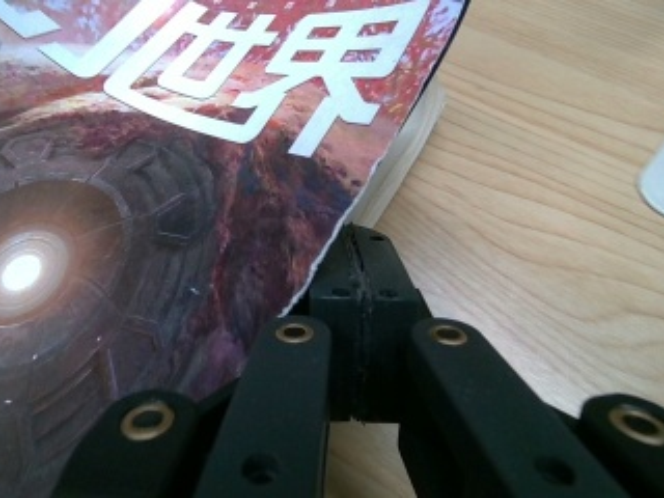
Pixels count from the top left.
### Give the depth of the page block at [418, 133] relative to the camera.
5.5 inches

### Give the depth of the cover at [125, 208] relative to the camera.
3.7 inches

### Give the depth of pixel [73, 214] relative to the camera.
3.7 inches

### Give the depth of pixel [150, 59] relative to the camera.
4.8 inches

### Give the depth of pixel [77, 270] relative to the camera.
3.5 inches

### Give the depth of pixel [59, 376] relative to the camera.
3.2 inches

